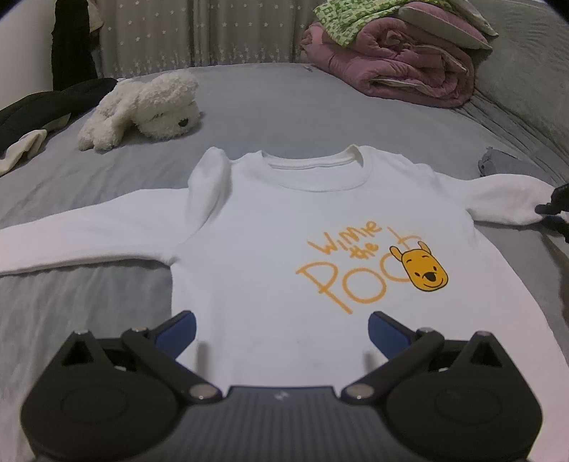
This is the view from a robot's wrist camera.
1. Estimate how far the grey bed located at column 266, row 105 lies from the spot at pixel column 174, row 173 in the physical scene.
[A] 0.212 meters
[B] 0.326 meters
[B]
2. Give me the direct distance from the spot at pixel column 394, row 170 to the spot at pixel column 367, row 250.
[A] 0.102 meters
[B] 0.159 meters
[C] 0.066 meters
[B]
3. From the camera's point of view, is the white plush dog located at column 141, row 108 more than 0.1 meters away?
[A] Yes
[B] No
[A]
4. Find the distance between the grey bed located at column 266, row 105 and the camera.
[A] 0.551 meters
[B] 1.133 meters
[A]
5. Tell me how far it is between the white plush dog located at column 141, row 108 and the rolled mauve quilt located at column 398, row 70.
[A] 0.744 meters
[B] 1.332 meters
[A]
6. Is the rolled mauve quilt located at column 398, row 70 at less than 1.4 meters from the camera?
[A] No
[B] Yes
[B]
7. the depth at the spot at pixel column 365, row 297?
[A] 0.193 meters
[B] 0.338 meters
[A]
